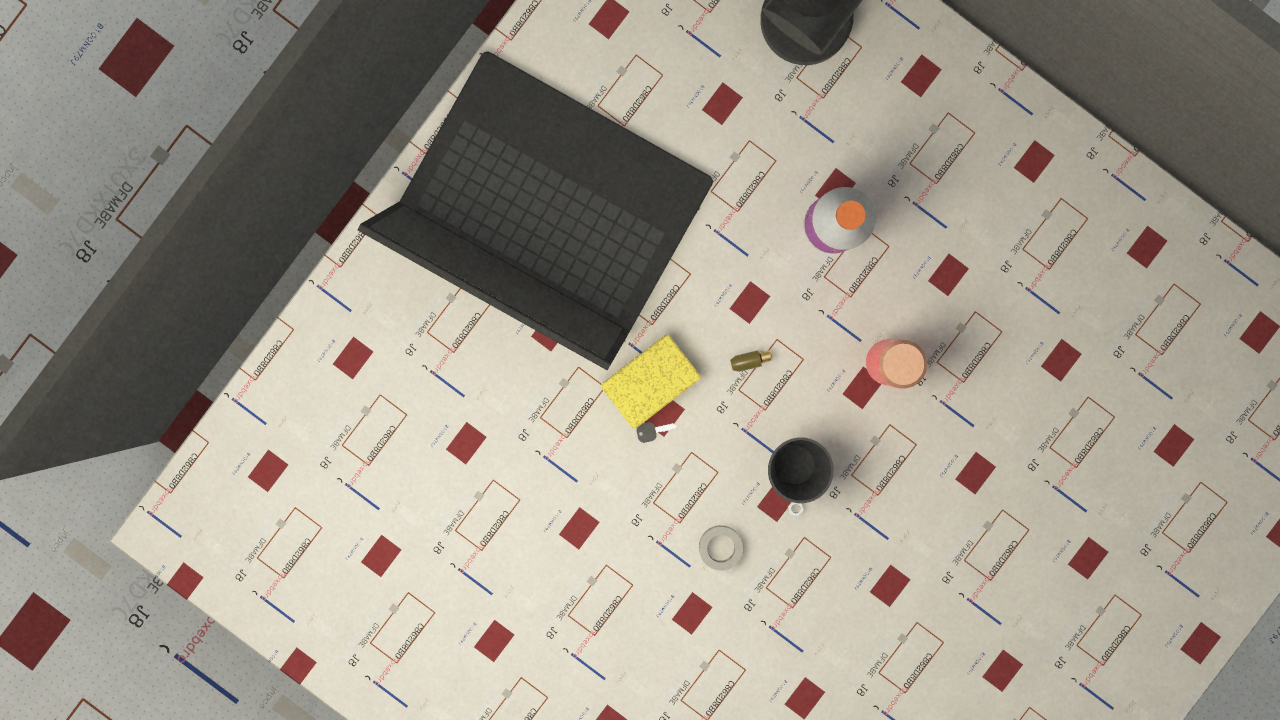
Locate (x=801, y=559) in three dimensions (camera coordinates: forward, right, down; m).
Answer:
(2.329, 0.187, 0.231)

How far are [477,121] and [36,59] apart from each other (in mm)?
1039

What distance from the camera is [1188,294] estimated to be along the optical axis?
2.324m

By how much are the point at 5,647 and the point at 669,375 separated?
1320 mm

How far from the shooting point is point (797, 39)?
219.4 cm

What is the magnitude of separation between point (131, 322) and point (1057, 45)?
3.608 feet

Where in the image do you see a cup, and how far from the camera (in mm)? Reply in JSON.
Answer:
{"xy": [800, 470], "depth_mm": 2323}

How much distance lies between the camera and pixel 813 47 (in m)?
2.173

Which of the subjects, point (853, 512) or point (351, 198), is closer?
point (853, 512)

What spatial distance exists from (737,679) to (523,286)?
52.0cm

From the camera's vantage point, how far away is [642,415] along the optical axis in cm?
228.8

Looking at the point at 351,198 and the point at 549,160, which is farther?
the point at 351,198

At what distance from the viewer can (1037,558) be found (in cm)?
232.9

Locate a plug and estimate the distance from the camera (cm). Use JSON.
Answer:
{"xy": [750, 360], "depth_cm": 230.6}

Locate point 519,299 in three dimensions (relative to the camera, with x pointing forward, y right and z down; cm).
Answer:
(218.3, -13.1, -6.6)

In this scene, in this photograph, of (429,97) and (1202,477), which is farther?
(429,97)

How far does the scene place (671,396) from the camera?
228.7 cm

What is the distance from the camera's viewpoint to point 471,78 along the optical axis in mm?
2308

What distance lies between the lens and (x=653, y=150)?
90.91 inches
